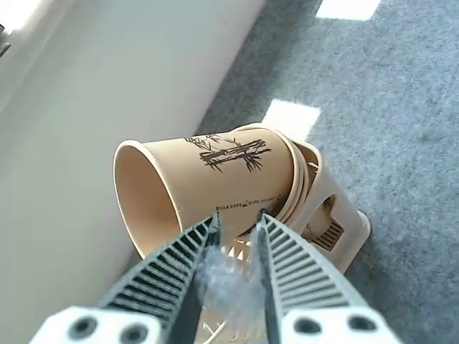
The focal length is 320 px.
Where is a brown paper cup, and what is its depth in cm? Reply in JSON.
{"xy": [234, 173], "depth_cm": 16.6}
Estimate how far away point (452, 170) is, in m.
0.297
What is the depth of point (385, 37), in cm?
39.0
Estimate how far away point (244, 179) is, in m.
0.168
